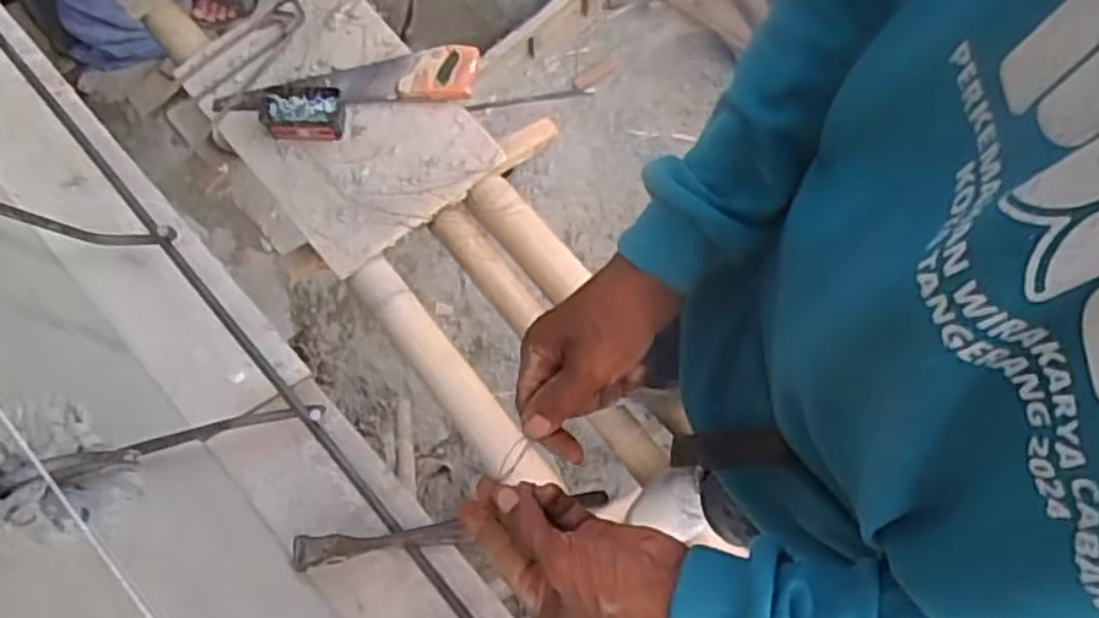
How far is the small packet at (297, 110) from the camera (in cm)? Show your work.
Edge pixels: (259, 112), (346, 114)
True size ≈ 16.0 cm
Size in pixels = √((346 − 259)² + (114 − 112)²) = 87 px
Focal length ≈ 820 px
Depth = focal length × true size / size in pixels = 820 × 16.0 / 87 = 150.8 cm
